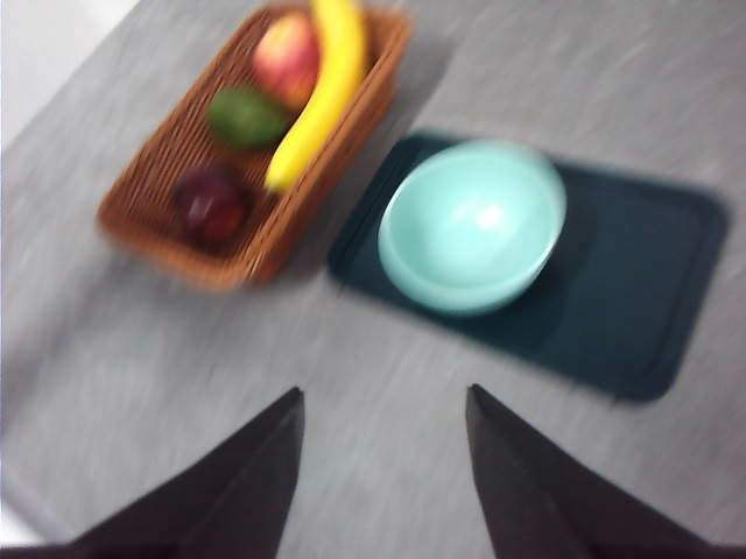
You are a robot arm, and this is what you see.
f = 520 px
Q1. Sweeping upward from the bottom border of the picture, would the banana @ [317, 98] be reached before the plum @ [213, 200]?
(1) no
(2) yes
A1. 1

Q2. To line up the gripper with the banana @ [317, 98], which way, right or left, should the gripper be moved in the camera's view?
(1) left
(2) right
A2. 1

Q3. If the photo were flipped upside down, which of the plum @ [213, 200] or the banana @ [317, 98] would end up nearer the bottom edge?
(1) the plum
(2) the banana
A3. 2

